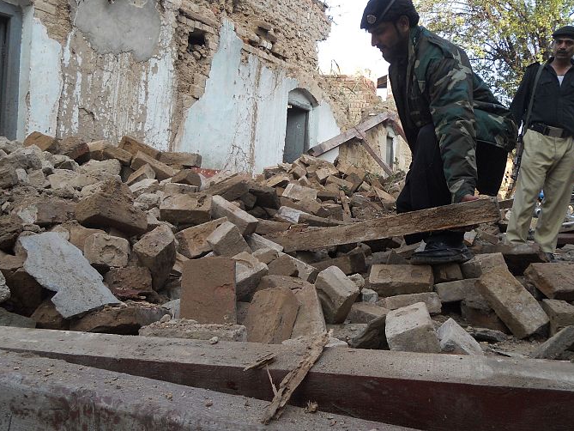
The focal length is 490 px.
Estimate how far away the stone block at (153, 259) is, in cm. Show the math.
Edges: (138, 240), (165, 285)
Real size ≈ 28.6 cm
Apparent size = √((165 - 138)² + (285 - 240)²) = 52 px
Depth = focal length × real size / apparent size = 490 × 28.6 / 52 = 269.5 cm
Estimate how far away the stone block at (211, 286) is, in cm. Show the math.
Edges: (207, 256), (207, 323)
Real size ≈ 29.0 cm
Apparent size = 323 - 256 = 67 px
Depth = focal length × real size / apparent size = 490 × 29.0 / 67 = 212.1 cm
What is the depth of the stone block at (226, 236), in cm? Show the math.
Edges: (222, 222), (239, 253)
Real size ≈ 21.5 cm
Apparent size = √((239 - 222)² + (253 - 222)²) = 35 px
Depth = focal length × real size / apparent size = 490 × 21.5 / 35 = 301.0 cm
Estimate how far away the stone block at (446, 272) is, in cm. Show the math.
Edges: (433, 275), (462, 271)
Real size ≈ 16.3 cm
Apparent size = √((462 - 433)² + (275 - 271)²) = 29 px
Depth = focal length × real size / apparent size = 490 × 16.3 / 29 = 275.4 cm
